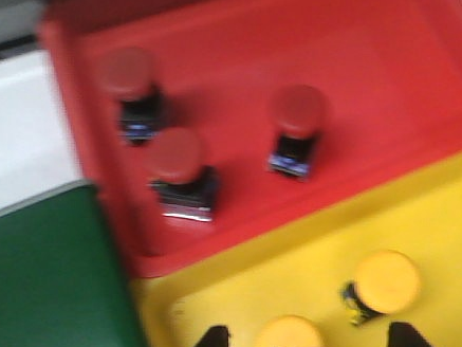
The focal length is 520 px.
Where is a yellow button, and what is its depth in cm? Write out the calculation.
Pixel: (386, 277)
Edge pixels: (364, 259), (409, 304)
Size in pixels = √((409 − 364)² + (304 − 259)²) = 64 px
True size ≈ 3.6 cm
Depth = focal length × true size / size in pixels = 520 × 3.6 / 64 = 29.2 cm
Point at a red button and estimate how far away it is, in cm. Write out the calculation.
Pixel: (298, 105)
Edge pixels: (272, 112), (327, 112)
Size in pixels = 327 − 272 = 55 px
True size ≈ 3.6 cm
Depth = focal length × true size / size in pixels = 520 × 3.6 / 55 = 34.0 cm
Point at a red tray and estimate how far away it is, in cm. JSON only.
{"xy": [419, 86], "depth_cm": 44.1}
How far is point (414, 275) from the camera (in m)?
0.306
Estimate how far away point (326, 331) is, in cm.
36.4
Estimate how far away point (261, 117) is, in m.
0.421
